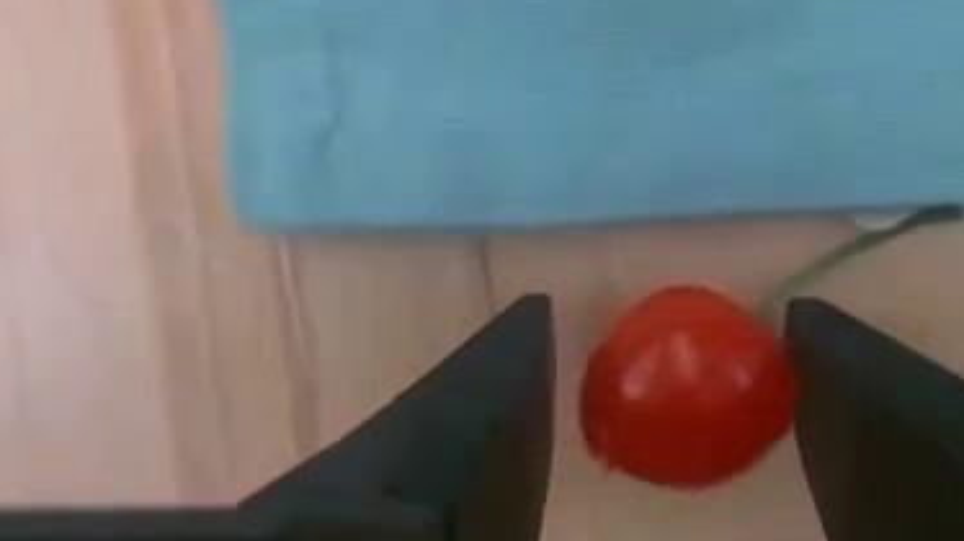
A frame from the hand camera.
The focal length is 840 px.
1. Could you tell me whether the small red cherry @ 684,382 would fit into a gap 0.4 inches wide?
No.
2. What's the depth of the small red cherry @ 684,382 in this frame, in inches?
3.9 inches.
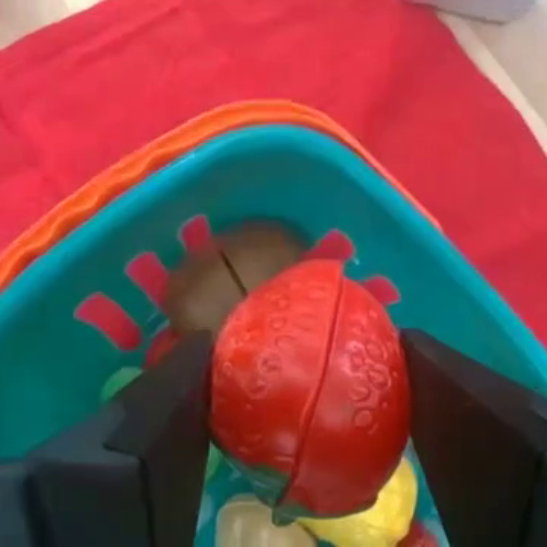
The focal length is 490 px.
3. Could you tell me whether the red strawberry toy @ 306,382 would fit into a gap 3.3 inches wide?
Yes.
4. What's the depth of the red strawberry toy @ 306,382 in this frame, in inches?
3.2 inches.
